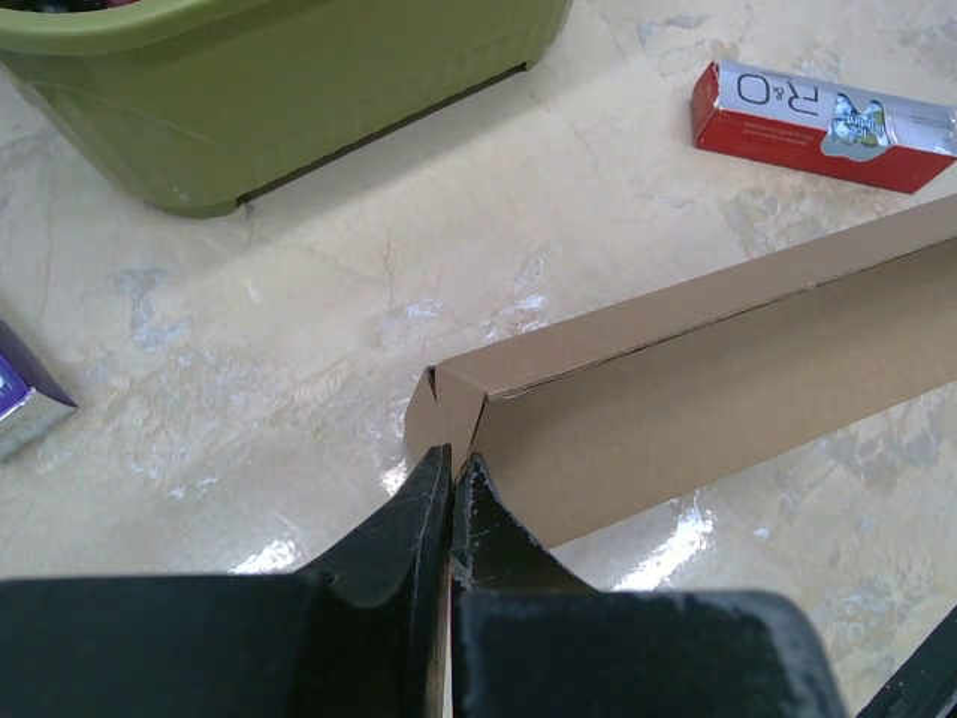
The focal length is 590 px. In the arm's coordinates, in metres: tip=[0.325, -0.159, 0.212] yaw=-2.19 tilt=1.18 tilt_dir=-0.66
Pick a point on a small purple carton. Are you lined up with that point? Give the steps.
Small purple carton: at (23, 395)
Going straight down, the gripper lands at: (434, 519)
Gap right in the picture ≈ -0.208 m
Gap up in the picture ≈ 0.053 m
Picture right, in the arm's axes = (cos(yaw), sin(yaw)) = (cos(-2.19), sin(-2.19)) = (-0.580, -0.814)
Picture up, in the arm's axes = (-sin(yaw), cos(yaw)) = (0.814, -0.580)
Move = gap right × picture right + gap up × picture up = -0.208 × (-0.580, -0.814) + 0.053 × (0.814, -0.580) = (0.164, 0.139) m
Goal = tip + move = (0.325, -0.159) + (0.164, 0.139) = (0.489, -0.020) m
Distance to move = √(0.164² + 0.139²) = 0.215 m
Lined up (within 0.02 m)? 0.215 ≥ 0.02, so no
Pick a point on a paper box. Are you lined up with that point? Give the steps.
Paper box: at (718, 389)
Going straight down, the gripper lands at: (434, 519)
Gap right in the picture ≈ 0.085 m
Gap up in the picture ≈ 0.029 m
Picture right, in the arm's axes = (cos(yaw), sin(yaw)) = (cos(-2.19), sin(-2.19)) = (-0.580, -0.814)
Picture up, in the arm's axes = (-sin(yaw), cos(yaw)) = (0.814, -0.580)
Move = gap right × picture right + gap up × picture up = 0.085 × (-0.580, -0.814) + 0.029 × (0.814, -0.580) = (-0.026, -0.086) m
Goal = tip + move = (0.325, -0.159) + (-0.026, -0.086) = (0.299, -0.245) m
Distance to move = √((-0.026)² + (-0.086)²) = 0.090 m
Lined up (within 0.02 m)? 0.090 ≥ 0.02, so no
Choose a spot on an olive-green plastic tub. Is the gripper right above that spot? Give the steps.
Olive-green plastic tub: at (299, 90)
Going straight down, the gripper lands at: (434, 519)
Gap right in the picture ≈ -0.081 m
Gap up in the picture ≈ 0.208 m
Picture right, in the arm's axes = (cos(yaw), sin(yaw)) = (cos(-2.19), sin(-2.19)) = (-0.580, -0.814)
Picture up, in the arm's axes = (-sin(yaw), cos(yaw)) = (0.814, -0.580)
Move = gap right × picture right + gap up × picture up = -0.081 × (-0.580, -0.814) + 0.208 × (0.814, -0.580) = (0.216, -0.055) m
Goal = tip + move = (0.325, -0.159) + (0.216, -0.055) = (0.541, -0.214) m
Distance to move = √(0.216² + (-0.055)²) = 0.223 m
Lined up (within 0.02 m)? 0.223 ≥ 0.02, so no
